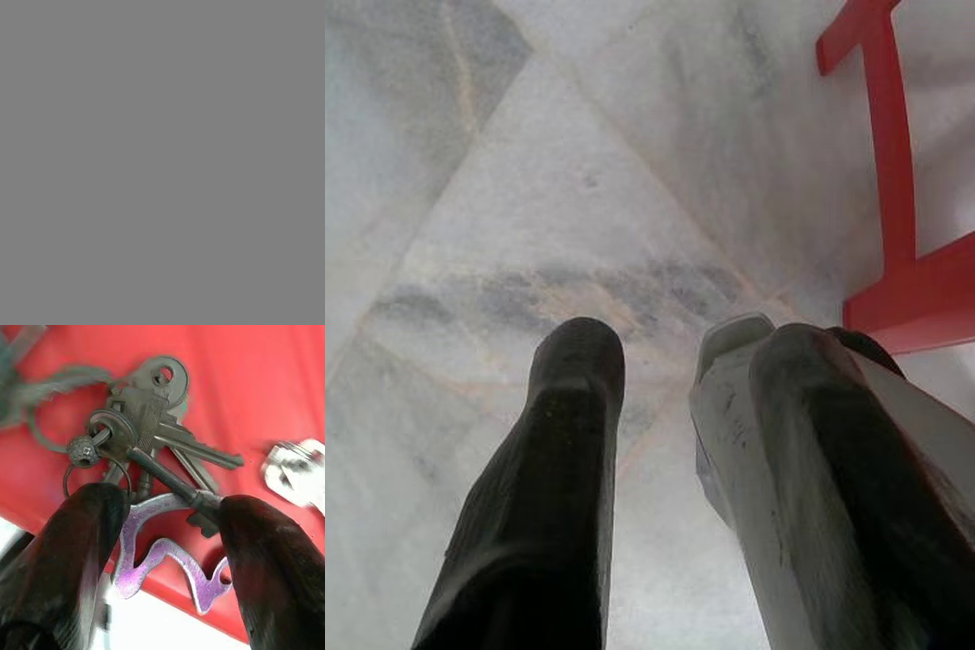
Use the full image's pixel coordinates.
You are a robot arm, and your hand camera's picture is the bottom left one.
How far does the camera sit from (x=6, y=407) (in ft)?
0.293

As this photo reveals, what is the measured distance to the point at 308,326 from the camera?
129 millimetres

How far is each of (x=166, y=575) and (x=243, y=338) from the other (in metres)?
0.096

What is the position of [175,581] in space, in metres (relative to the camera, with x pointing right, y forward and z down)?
(0.004, 0.116, 0.036)

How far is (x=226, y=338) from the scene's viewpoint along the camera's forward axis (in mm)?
119

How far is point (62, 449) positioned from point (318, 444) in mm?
101

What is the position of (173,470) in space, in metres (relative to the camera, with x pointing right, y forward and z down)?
(0.004, 0.112, -0.006)

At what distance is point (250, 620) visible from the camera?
0.075m

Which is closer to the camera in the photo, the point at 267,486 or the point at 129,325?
the point at 129,325

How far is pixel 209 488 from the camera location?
10.8 centimetres

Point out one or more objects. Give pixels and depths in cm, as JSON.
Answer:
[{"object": "keys", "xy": [155, 442], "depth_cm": 10.4}]

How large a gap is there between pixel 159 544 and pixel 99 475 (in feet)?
0.106

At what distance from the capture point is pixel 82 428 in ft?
0.342

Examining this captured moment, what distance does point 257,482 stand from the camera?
128 mm

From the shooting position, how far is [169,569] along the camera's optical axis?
118mm

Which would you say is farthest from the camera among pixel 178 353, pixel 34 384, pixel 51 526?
pixel 178 353

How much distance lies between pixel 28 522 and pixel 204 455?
6.6 centimetres

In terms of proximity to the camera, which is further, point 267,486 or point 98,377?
point 267,486
